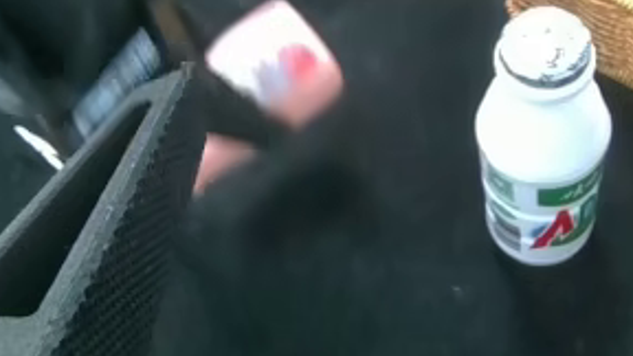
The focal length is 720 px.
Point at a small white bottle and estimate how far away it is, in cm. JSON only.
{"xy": [546, 168], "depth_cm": 26.1}
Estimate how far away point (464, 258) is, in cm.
35.2
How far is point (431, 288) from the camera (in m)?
0.347
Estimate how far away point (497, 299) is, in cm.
33.9
